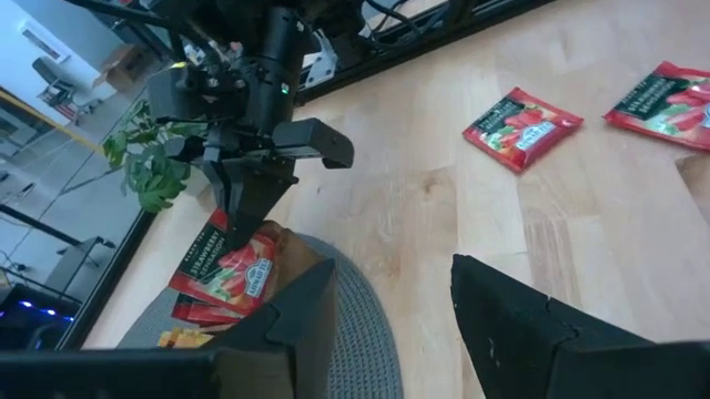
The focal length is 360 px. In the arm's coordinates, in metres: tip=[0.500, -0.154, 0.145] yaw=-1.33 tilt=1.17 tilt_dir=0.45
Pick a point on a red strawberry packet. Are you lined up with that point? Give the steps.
Red strawberry packet: at (521, 128)
Going straight down, the gripper lands at: (489, 397)
Offset right in the image: about 0.079 m
Offset up in the image: about 0.191 m
Image right, in the arm's axes = (cos(yaw), sin(yaw)) = (cos(-1.33), sin(-1.33)) = (0.238, -0.971)
Image up, in the arm's axes = (-sin(yaw), cos(yaw)) = (0.971, 0.238)
Move = offset right * image right + offset up * image up = 0.079 * (0.238, -0.971) + 0.191 * (0.971, 0.238) = (0.204, -0.031) m
New position = tip + move = (0.500, -0.154) + (0.204, -0.031) = (0.704, -0.185) m
Distance to move = sqrt(0.204^2 + (-0.031)^2) = 0.206 m
Lined up (within 0.02 m)? 0.206 >= 0.02, so no
